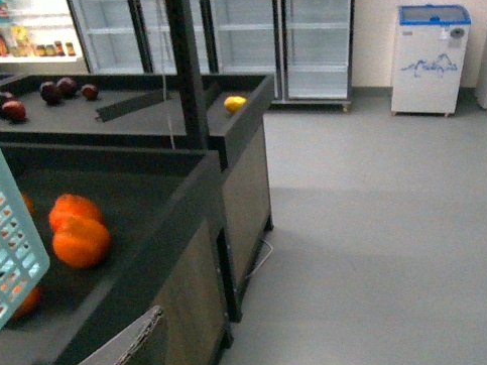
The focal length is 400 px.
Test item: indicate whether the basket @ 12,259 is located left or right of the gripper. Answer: For the basket @ 12,259, it's left.
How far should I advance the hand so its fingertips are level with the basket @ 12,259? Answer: About 246 millimeters, forward only.
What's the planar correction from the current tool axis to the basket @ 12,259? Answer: It's 288 millimeters to the left and 146 millimeters down.
